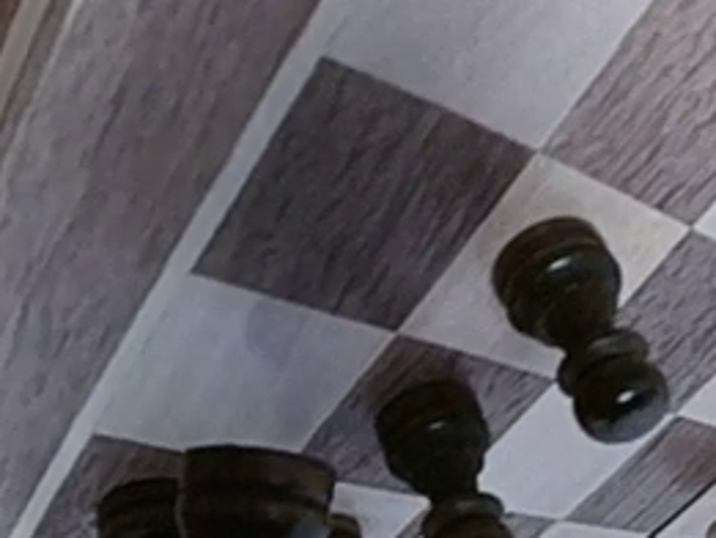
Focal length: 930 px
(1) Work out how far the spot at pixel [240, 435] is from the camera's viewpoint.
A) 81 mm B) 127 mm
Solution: B)
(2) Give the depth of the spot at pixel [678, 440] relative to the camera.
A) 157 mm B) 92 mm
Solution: A)
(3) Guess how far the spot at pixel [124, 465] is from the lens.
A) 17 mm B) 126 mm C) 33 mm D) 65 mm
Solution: B)
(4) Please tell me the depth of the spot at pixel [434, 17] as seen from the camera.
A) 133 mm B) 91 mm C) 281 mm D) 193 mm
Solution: B)
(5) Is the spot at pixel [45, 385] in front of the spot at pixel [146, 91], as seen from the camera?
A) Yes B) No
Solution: B)
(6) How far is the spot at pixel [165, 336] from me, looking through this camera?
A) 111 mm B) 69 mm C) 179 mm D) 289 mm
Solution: A)
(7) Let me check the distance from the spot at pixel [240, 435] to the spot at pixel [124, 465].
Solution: 17 mm.
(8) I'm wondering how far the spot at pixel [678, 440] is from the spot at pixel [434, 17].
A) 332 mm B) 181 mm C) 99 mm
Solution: C)
